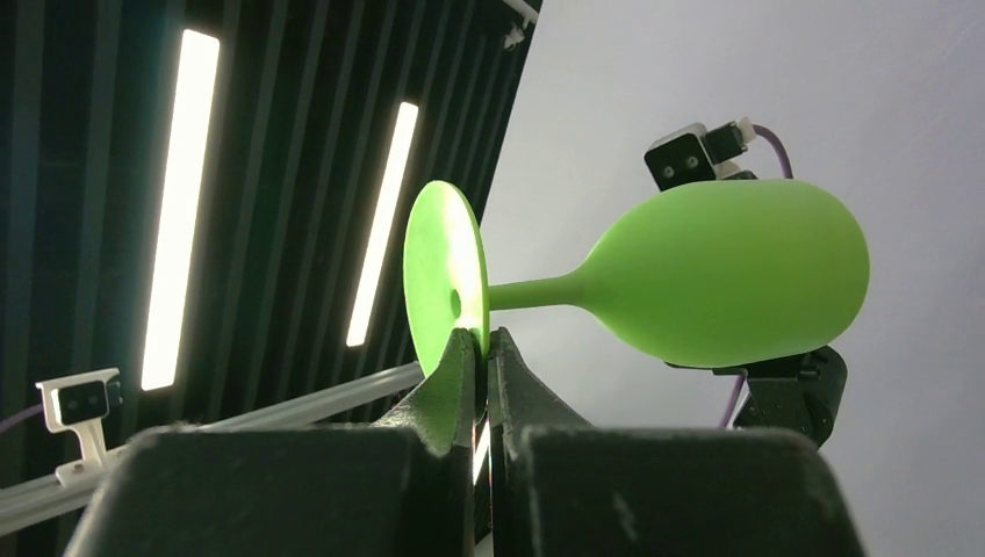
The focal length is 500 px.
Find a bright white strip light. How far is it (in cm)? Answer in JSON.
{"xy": [200, 45], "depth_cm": 146.7}
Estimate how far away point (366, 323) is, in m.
2.460
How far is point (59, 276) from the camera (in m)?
1.465
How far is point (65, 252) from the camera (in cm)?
145.7
